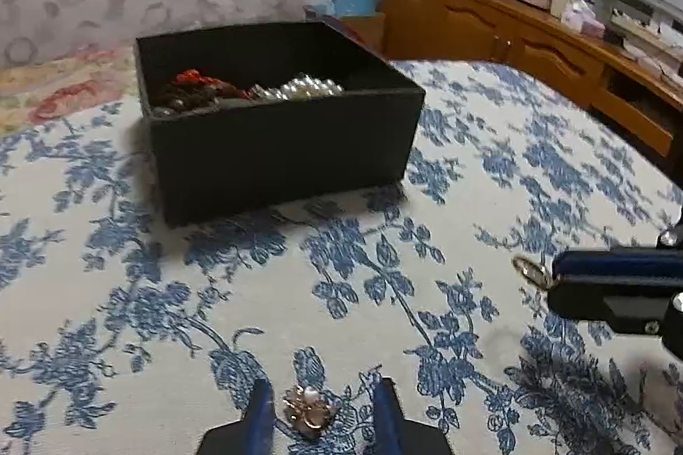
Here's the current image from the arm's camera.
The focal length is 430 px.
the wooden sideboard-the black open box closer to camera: the black open box
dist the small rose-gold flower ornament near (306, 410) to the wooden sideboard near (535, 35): 1.515 m
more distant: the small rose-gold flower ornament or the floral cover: the floral cover
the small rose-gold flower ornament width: 0.018 m
